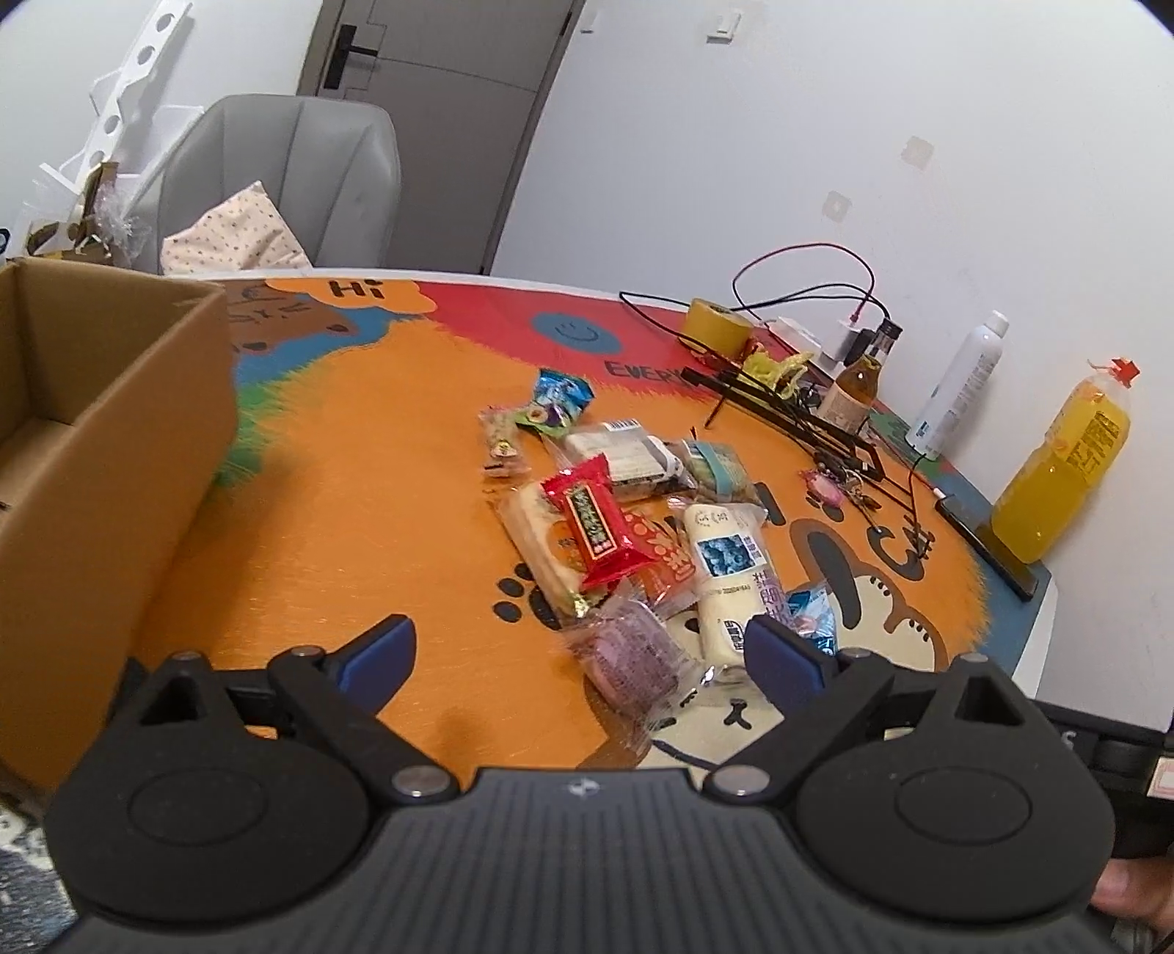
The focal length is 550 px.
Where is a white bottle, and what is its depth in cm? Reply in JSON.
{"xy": [976, 359], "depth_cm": 58.7}
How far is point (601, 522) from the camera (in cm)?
24.9
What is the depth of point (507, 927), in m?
0.038
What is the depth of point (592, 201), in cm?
149.3
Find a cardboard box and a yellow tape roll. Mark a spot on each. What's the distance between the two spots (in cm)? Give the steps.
Cardboard box: pixel (124, 488), depth ≈ 13.4 cm
Yellow tape roll: pixel (715, 326), depth ≈ 60.3 cm
Gap across the image ≈ 36.1 cm
Depth gap = 60.3 - 13.4 = 46.9 cm
Distance = √(gap across the image² + depth gap²) = √(36.1² + 46.9²) = 59.2 cm
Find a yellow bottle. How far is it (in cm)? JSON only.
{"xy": [1029, 505], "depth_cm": 52.3}
